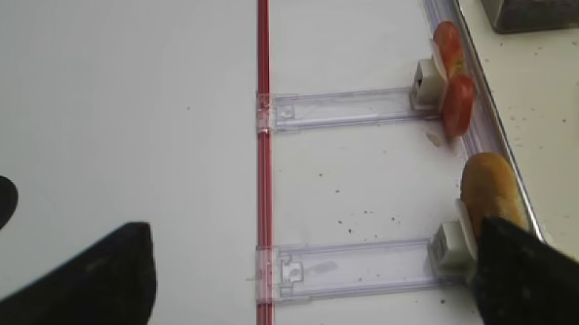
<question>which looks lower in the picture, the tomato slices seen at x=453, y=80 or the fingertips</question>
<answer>The fingertips</answer>
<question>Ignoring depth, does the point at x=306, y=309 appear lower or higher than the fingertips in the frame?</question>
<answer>Lower</answer>
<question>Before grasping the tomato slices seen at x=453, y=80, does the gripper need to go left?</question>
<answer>No</answer>
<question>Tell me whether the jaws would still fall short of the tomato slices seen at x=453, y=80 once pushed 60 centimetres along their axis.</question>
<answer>No</answer>
